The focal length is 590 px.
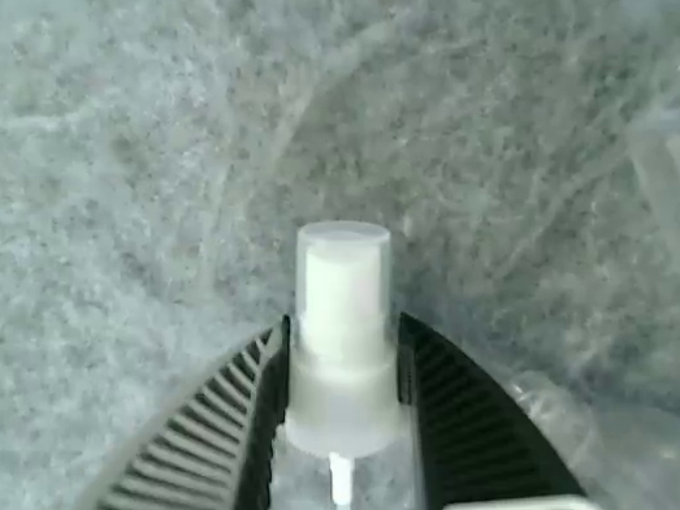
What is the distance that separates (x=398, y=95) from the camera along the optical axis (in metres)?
0.12

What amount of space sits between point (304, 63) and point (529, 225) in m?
0.06

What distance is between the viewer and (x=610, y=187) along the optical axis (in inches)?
4.85

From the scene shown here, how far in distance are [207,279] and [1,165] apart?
5.3cm

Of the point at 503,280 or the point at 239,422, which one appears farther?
the point at 503,280

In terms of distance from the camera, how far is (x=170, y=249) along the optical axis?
0.445 feet

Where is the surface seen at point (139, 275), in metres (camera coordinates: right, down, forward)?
(-0.046, 0.005, 0.137)

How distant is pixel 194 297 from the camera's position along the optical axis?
136mm

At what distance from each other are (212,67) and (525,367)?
9.5 cm

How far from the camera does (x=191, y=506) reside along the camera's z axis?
0.269 ft

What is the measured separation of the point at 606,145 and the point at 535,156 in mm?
15

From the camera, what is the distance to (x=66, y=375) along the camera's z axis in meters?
0.14

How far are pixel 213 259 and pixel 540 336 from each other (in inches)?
2.97

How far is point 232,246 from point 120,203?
27 millimetres

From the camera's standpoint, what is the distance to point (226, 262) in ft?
0.44

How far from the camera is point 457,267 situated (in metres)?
0.13

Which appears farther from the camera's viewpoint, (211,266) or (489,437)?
(211,266)

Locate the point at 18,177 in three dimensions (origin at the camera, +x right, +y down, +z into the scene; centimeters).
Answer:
(-7.3, -1.7, 13.8)

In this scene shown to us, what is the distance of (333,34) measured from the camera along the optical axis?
0.411 feet

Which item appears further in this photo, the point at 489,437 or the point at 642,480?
the point at 642,480

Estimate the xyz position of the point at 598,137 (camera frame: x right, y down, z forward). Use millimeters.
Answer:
(54, -25, 122)
